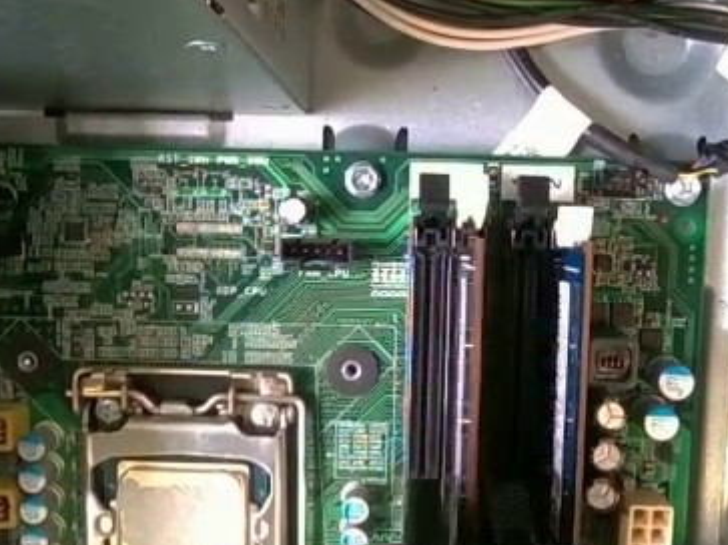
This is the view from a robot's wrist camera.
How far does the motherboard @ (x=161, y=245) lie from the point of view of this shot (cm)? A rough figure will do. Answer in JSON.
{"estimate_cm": 18}
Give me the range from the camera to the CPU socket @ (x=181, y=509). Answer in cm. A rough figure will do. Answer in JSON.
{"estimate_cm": 18}
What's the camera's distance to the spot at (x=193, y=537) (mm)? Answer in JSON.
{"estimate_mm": 183}
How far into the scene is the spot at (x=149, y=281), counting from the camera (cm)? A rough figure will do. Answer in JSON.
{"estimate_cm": 18}
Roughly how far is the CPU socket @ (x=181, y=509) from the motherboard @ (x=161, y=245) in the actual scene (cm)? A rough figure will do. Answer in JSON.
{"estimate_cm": 6}
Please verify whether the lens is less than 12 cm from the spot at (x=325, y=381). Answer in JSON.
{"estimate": false}
